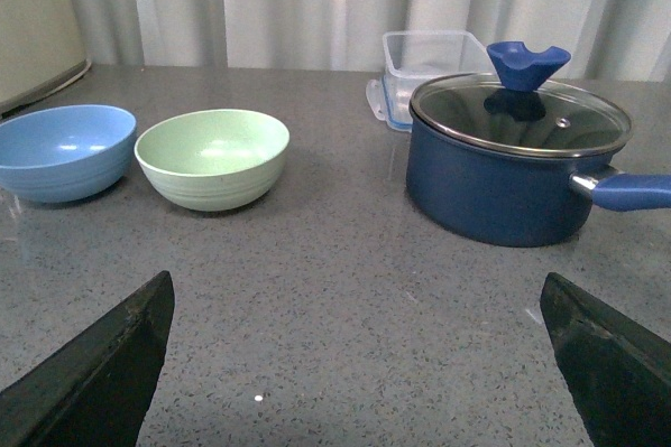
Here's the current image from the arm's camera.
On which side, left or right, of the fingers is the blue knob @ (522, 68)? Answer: right
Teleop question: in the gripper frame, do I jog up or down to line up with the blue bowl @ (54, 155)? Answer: down
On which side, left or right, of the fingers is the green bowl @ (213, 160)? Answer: left
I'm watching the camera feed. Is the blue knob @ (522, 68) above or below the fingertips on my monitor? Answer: above
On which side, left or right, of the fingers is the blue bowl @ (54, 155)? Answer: left
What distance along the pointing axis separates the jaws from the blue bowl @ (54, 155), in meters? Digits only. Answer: 0.329
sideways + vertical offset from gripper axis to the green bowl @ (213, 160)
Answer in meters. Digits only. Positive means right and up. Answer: [-0.108, -0.136]
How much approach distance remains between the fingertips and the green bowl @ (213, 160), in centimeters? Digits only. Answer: 32.5
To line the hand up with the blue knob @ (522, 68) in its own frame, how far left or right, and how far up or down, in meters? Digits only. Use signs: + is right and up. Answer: [0.148, -0.022]
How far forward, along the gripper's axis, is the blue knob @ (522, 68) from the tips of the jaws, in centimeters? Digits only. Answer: 25.6
